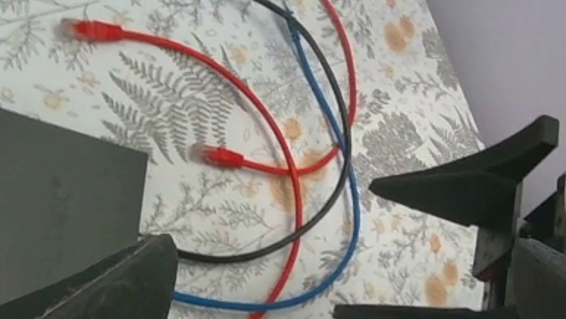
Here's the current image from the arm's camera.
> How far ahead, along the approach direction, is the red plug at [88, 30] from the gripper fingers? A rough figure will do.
Approximately 249mm.
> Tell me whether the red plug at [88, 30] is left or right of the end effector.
Left.
